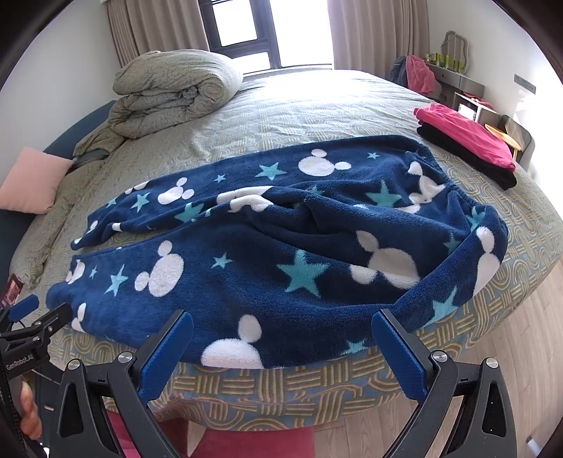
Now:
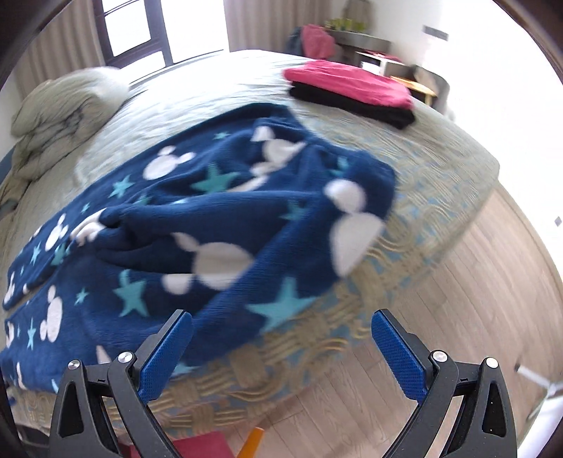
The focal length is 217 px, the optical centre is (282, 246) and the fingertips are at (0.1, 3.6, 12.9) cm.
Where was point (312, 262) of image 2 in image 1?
[466, 281]
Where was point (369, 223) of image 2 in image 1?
[494, 262]
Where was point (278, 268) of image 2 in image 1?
[452, 279]
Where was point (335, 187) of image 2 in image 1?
[482, 231]
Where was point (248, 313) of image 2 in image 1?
[430, 307]
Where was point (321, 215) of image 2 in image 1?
[475, 249]
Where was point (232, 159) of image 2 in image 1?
[396, 183]
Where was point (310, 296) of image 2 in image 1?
[456, 305]
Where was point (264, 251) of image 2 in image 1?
[442, 265]
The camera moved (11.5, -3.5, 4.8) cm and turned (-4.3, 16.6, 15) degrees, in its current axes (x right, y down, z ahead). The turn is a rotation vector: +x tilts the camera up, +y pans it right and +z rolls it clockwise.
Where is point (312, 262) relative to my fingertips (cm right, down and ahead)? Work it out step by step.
Match in image 1: (466, 281)
Lens distortion: too large to triangulate
Depth by eye ~ 16.8 cm
Right of the camera = (x - centre x) * depth / focal length = (312 - 282) * 16.8 / 217 = 2.3 cm
Down from the camera = (y - centre y) * depth / focal length = (262 - 246) * 16.8 / 217 = 1.2 cm
Offset = (right, down, depth) - fingertips = (2.3, 1.2, 16.8) - (0.1, 3.6, 12.9) = (2.2, -2.4, 3.9) cm
Between the fingers? no
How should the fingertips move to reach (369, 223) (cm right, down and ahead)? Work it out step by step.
Match in image 1: (494, 262)
Lens distortion: too large to triangulate
Depth by eye ~ 18.7 cm
Right of the camera ~ 8.0 cm
Down from the camera ~ -2.1 cm
Offset = (right, down, depth) - fingertips = (8.0, -2.1, 18.7) - (0.1, 3.6, 12.9) = (7.9, -5.7, 5.8) cm
Between the fingers? no
